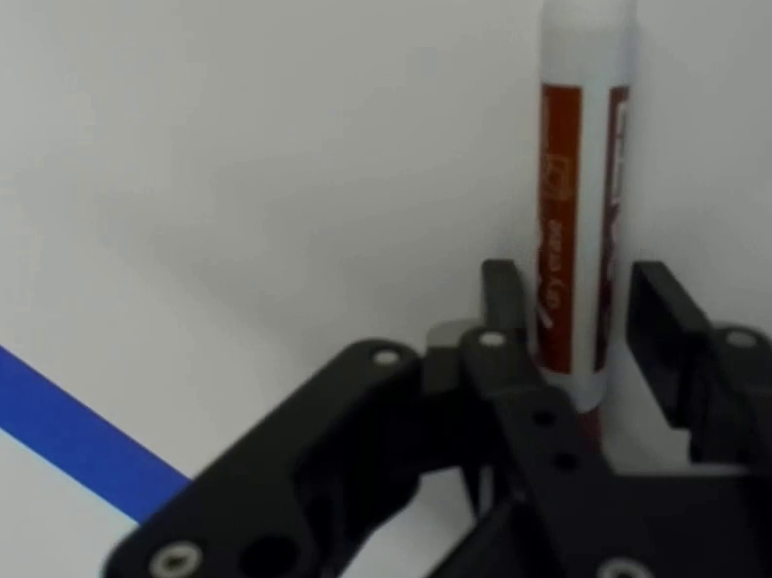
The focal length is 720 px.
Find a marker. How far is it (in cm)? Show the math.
Pixel: (588, 167)
Edge pixels: (537, 207), (620, 213)
Span in the image = √((620 − 537)² + (213 − 207)²) = 83 px
Physical span ≈ 1.8 cm
Depth = focal length × physical span / span in the image = 720 × 1.8 / 83 = 15.6 cm
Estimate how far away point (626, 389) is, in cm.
17.8
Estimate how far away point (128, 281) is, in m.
0.183
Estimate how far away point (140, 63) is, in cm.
16.6
